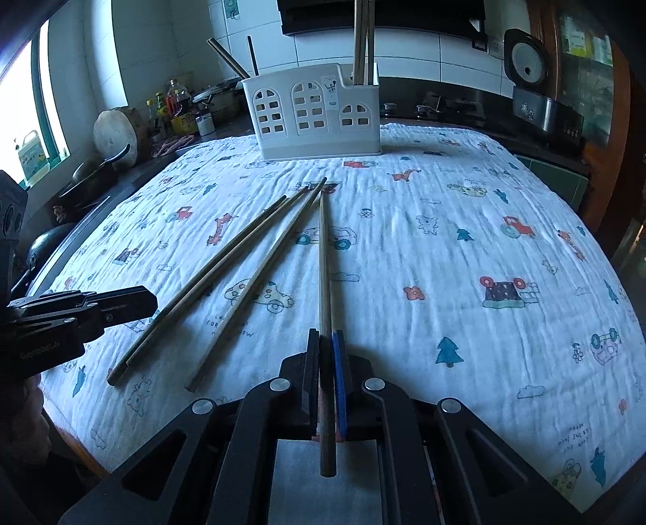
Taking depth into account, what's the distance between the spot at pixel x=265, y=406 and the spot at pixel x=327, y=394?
approximately 4.7 centimetres
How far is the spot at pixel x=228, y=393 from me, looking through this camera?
approximately 11.6 centimetres
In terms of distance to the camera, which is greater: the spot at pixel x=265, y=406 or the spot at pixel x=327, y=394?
the spot at pixel x=327, y=394
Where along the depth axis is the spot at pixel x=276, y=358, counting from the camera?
approximately 13.0 centimetres
